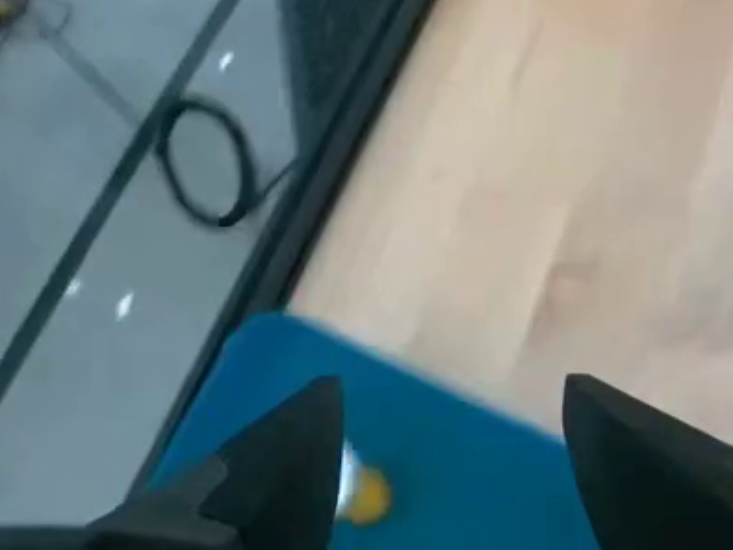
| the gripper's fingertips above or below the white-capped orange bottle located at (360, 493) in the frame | above |
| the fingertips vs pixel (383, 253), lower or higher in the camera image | lower |
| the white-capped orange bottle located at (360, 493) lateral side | left |
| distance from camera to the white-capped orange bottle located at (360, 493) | 8.0 inches |
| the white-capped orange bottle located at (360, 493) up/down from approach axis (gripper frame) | down 3.0 inches |
